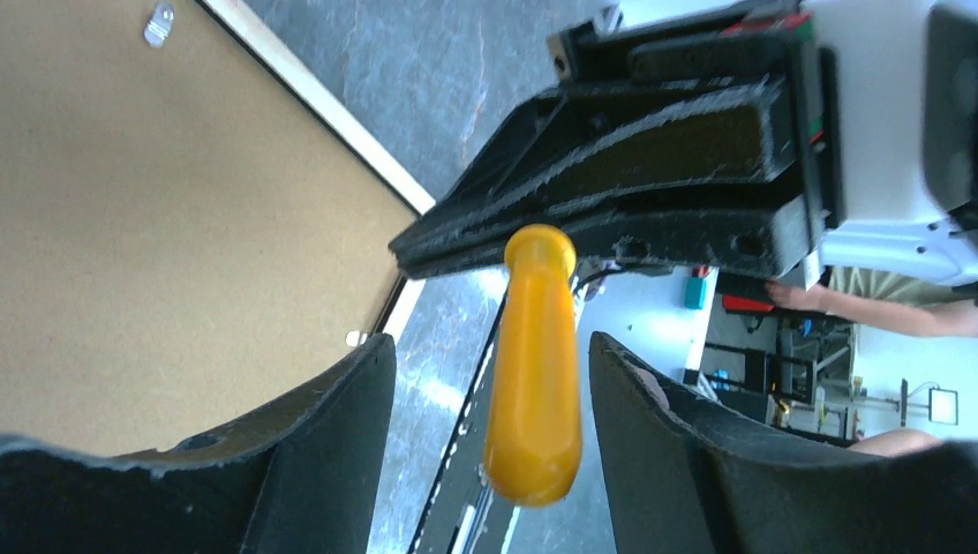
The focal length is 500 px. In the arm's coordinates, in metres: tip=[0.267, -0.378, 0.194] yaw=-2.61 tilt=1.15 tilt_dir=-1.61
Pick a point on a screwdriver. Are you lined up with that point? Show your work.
Screwdriver: at (531, 461)
Going straight down, the gripper lands at: (238, 313)
Error right in the image ≈ -0.050 m, after correcting for the viewing angle (in raw pixels, the point is right of the landing spot)
Error up in the image ≈ -0.009 m
Image right, in the arm's axes = (cos(yaw), sin(yaw)) = (cos(-2.61), sin(-2.61)) = (-0.862, -0.507)
Image up, in the arm's axes = (-sin(yaw), cos(yaw)) = (0.507, -0.862)
Move = error right * image right + error up * image up = -0.050 * (-0.862, -0.507) + (-0.009) * (0.507, -0.862) = (0.039, 0.033) m
Goal = tip + move = (0.267, -0.378) + (0.039, 0.033) = (0.306, -0.345) m
Distance to move = sqrt(0.039^2 + 0.033^2) = 0.051 m
Lined up (within 0.02 m)? 0.051 >= 0.02, so no
